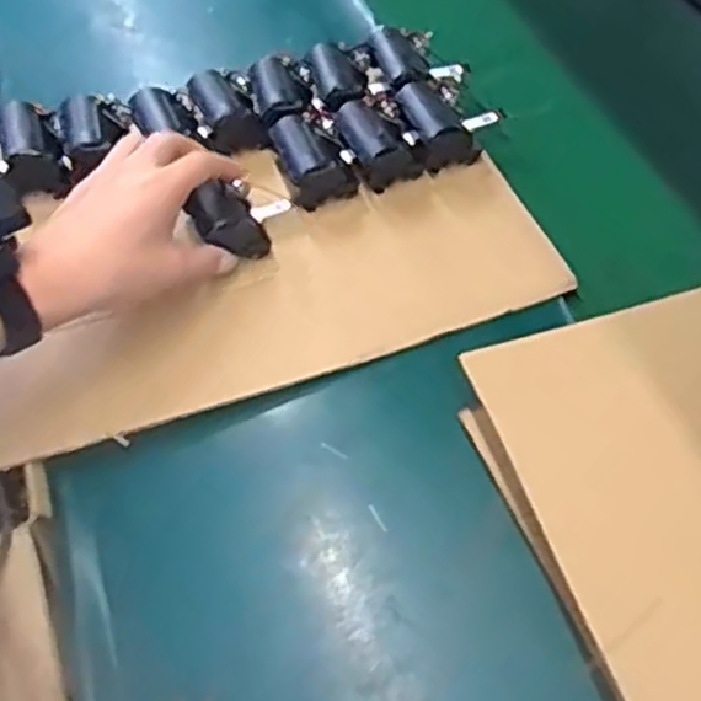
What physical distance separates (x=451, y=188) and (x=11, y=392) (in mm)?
343

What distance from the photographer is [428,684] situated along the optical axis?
45.2 cm

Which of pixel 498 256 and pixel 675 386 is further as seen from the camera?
pixel 498 256

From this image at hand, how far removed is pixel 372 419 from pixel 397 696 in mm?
164

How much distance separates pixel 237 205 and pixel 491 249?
18.1 centimetres

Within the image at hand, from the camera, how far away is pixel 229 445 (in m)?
0.54

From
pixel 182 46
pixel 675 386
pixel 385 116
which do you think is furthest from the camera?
pixel 182 46

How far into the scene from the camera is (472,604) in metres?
0.47

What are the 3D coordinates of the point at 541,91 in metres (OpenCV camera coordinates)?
(0.166, -0.225, 0.738)

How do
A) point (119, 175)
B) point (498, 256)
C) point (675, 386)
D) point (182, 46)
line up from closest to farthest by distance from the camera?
1. point (675, 386)
2. point (119, 175)
3. point (498, 256)
4. point (182, 46)

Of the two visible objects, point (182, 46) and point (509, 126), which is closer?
point (509, 126)

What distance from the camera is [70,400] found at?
21.40 inches

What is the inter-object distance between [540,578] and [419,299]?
0.21 meters

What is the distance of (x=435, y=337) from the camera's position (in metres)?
0.58

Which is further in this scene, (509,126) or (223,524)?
(509,126)

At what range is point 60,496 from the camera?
519 mm

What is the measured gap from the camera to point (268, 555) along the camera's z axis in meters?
0.51

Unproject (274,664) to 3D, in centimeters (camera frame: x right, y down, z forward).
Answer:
(-4.1, 17.0, 47.2)

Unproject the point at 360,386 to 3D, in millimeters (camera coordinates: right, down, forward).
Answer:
(7, 23, 559)

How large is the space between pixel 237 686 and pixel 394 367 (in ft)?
0.71

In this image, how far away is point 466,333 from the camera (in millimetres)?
581

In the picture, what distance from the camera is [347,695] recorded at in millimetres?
457

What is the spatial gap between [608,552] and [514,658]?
73mm
